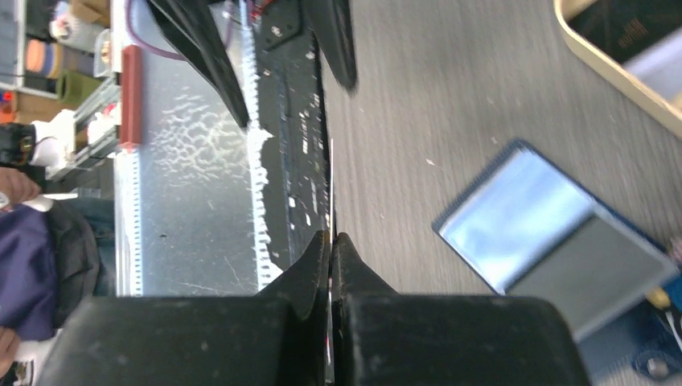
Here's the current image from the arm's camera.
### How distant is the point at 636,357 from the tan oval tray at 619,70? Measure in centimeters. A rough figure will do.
18

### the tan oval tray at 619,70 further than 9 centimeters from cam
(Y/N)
Y

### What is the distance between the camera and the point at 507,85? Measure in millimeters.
285

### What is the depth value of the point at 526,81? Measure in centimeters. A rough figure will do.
28

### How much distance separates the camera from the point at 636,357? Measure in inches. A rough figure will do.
9

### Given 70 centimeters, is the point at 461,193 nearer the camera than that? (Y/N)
Y

